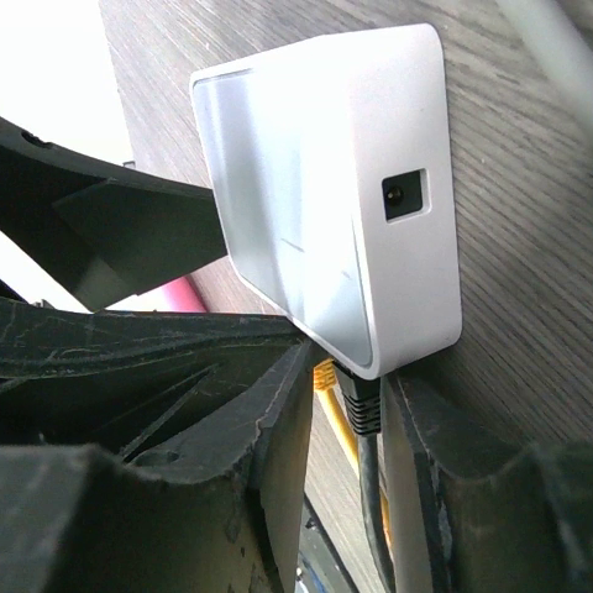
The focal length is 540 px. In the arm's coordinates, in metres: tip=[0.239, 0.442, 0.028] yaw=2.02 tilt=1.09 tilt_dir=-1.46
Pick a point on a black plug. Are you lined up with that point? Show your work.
Black plug: at (358, 403)
Spot straight below the gripper: (383, 344)
Gap right in the image ≈ 0.013 m (as if seen from straight overhead; perspective puts the point's pixel left of the landing spot)
Gap up in the image ≈ -0.005 m
Image right, in the arm's axes = (cos(yaw), sin(yaw)) = (cos(2.02), sin(2.02)) = (-0.434, 0.901)
Image up, in the arm's axes = (-sin(yaw), cos(yaw)) = (-0.901, -0.434)
Move = gap right · image right + gap up · image up = 0.013 · (-0.434, 0.901) + (-0.005) · (-0.901, -0.434) = (-0.001, 0.014) m
New position = tip + move = (0.239, 0.442) + (-0.001, 0.014) = (0.238, 0.456) m
Distance to move = √((-0.001)² + 0.014²) = 0.014 m
Lined up (within 0.02 m)? 0.014 < 0.02, so yes
